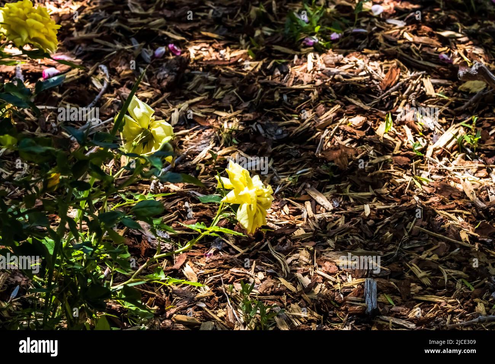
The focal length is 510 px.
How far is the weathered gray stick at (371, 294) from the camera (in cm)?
220.1
